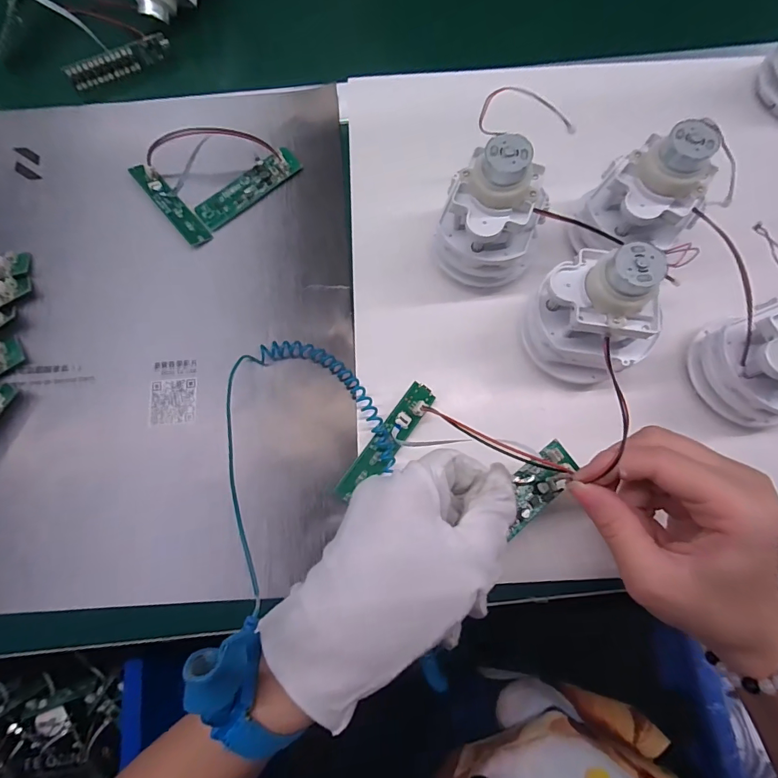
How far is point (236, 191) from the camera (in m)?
0.277
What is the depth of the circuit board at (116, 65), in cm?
33.4
